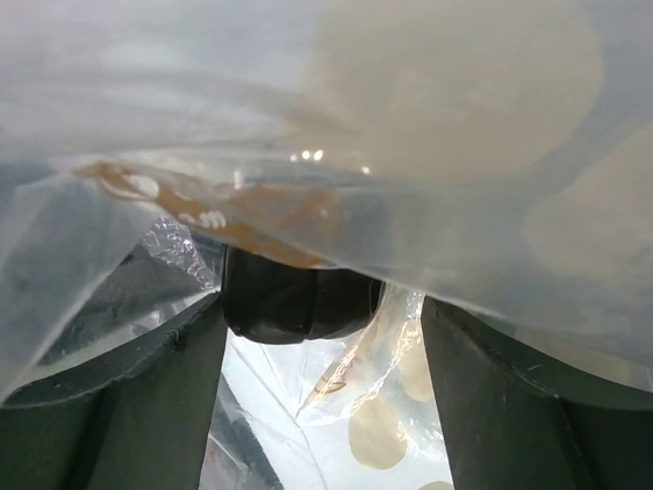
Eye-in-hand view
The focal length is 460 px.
Input: Point x=146, y=416 — depth? Tell me briefly.
Output: Point x=146, y=416 appears at a camera distance of 3.3 in.
Input: What's the camera's distance to the dark fruit @ x=298, y=297? Tell me briefly.
Output: The dark fruit @ x=298, y=297 sits 5.0 in from the camera.
Input: How much extra distance from the camera does point x=320, y=296 have compared with point x=140, y=480? Answer in a sentence.
Output: The depth gap between point x=140, y=480 and the farther point x=320, y=296 is 1.9 in.
Input: Distance from the dark fruit @ x=298, y=297 to point x=146, y=416? Answer in a sentence.
Output: The distance of point x=146, y=416 from the dark fruit @ x=298, y=297 is about 2.1 in.
Input: Please determine how far apart point x=189, y=398 and point x=140, y=480 are. Tell me briefly.
Output: The distance separating point x=189, y=398 and point x=140, y=480 is roughly 1.1 in.
Input: Which of point x=153, y=418 and point x=316, y=287 is at the front, depth-wise? Answer in a sentence.
Output: In this photo, of point x=153, y=418 and point x=316, y=287, the one closer to the camera is point x=153, y=418.
Input: Estimate depth: point x=189, y=398. Tell me briefly.
Output: Point x=189, y=398 has a depth from the camera of 4.3 in.
